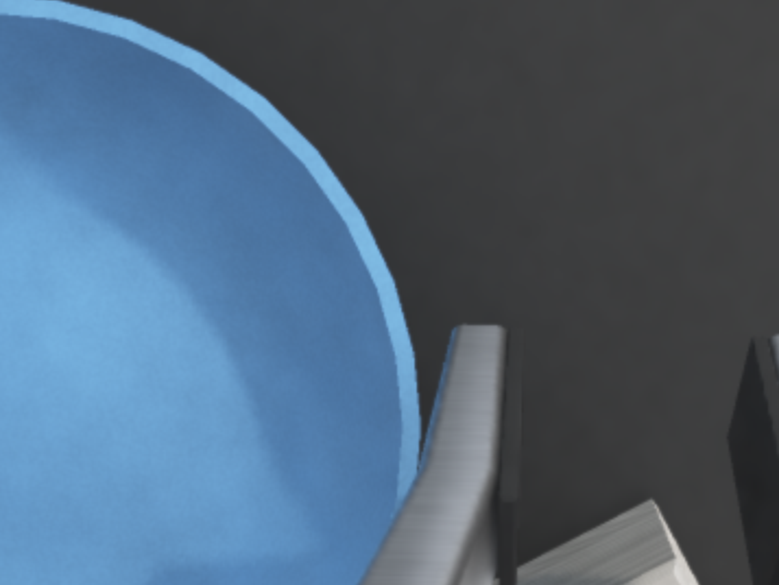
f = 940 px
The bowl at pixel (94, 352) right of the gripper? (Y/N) N.
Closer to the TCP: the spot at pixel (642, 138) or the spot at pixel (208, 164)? spot at pixel (642, 138)
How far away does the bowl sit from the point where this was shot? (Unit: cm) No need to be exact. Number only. 18
